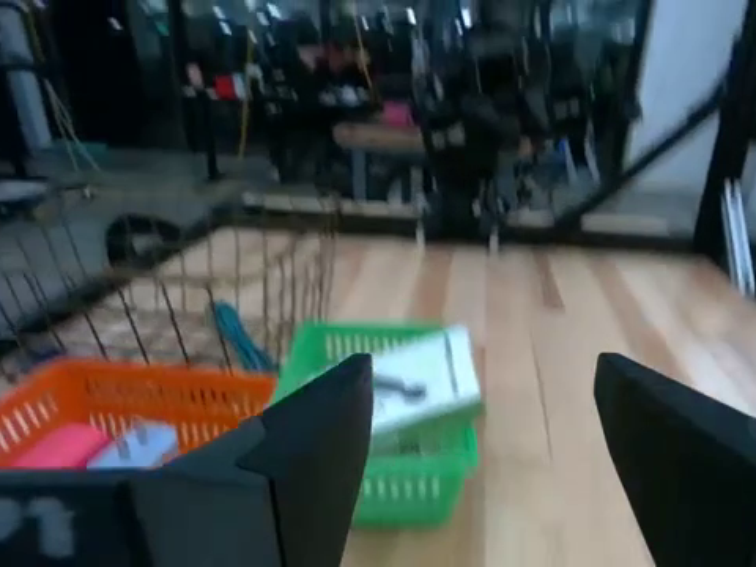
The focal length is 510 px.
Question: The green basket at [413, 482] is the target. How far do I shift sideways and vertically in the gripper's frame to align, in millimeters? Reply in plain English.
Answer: To center the green basket at [413, 482] on the tool axis, the gripper moves 25 mm to the left and 124 mm down.

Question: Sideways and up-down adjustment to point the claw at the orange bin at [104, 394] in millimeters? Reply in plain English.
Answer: Along its own axes, the gripper should go toward the orange bin by 224 mm to the left and 116 mm down.

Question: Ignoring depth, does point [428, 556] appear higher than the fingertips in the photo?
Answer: No.

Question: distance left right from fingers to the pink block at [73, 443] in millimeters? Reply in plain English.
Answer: The lateral move that lines the hand up with the pink block at [73, 443] is 216 mm to the left.

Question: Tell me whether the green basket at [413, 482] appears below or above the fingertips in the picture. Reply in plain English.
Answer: The green basket at [413, 482] appears below the fingertips in the picture.

